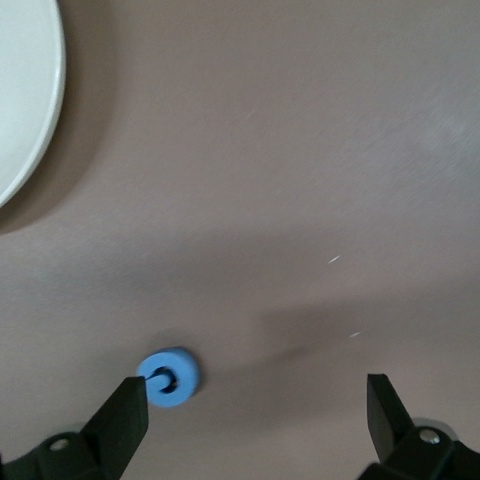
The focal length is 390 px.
If the end effector should aim straight at the plate located at column 12, row 40, what in-plane move is needed? Answer in a sentence.
Slide 0.129m to the left and 0.159m up.
Estimate how much forward motion is left before the fingertips draw even with the plate located at column 12, row 40. Tell me briefly.
0.056m more.
